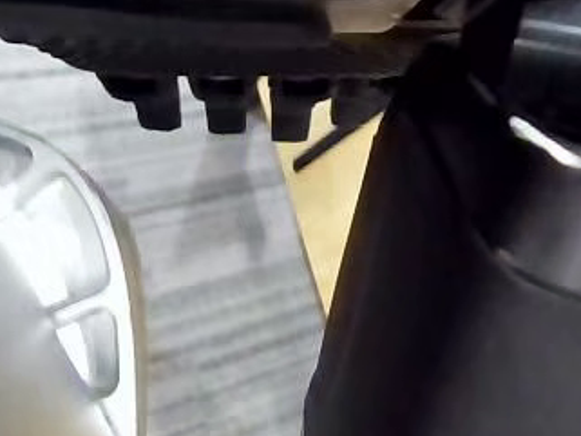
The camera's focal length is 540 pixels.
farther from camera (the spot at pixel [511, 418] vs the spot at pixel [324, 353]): the spot at pixel [324, 353]
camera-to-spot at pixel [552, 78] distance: 5 centimetres
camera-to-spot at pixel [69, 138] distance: 58 centimetres
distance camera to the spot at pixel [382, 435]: 6 centimetres
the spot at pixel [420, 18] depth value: 6 centimetres
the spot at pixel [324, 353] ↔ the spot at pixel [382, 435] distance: 2 centimetres
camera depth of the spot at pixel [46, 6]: 6 centimetres
